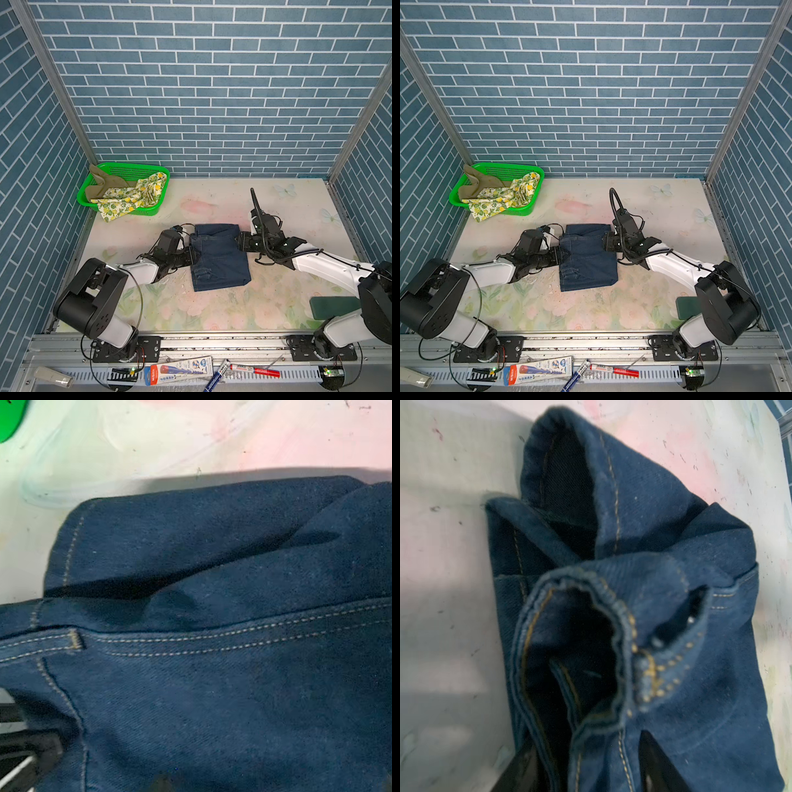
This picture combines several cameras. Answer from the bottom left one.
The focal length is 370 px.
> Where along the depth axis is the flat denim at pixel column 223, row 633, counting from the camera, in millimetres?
167 mm
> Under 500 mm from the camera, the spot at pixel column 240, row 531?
yes
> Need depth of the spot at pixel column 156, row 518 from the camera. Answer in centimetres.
21.8 cm
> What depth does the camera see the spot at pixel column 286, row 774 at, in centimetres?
16.1 cm
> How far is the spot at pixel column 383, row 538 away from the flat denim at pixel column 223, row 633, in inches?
3.3 in
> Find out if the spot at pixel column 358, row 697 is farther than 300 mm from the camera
no
